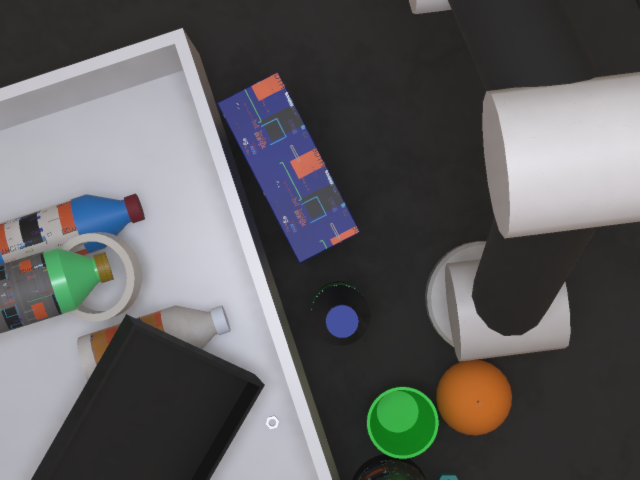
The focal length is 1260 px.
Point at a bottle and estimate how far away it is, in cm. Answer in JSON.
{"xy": [67, 225], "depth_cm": 133.6}
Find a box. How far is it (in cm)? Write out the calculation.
Position in the image: (288, 167)
Opposite edges: (247, 87), (329, 247)
Size in the image = sqrt((329 - 247)**2 + (247 - 87)**2) = 180 px
Actual size ~ 16.7 cm
Depth = focal length * actual size / size in the image = 1260 * 16.7 / 180 = 116.9 cm
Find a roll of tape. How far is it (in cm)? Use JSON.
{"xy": [131, 272], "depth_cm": 130.4}
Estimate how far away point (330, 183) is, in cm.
117.1
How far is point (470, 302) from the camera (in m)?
1.165
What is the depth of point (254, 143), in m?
1.171
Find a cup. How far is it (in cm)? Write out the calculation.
Position in the image: (402, 422)
Opposite edges: (367, 422), (437, 422)
Size in the image = 437 - 367 = 70 px
Actual size ~ 7.3 cm
Depth = focal length * actual size / size in the image = 1260 * 7.3 / 70 = 131.4 cm
